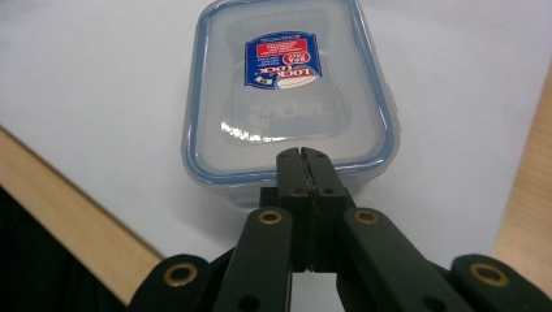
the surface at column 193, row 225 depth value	16 cm
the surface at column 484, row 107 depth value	18 cm
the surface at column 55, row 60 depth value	25 cm
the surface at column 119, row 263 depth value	16 cm
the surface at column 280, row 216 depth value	7 cm
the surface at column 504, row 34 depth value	20 cm
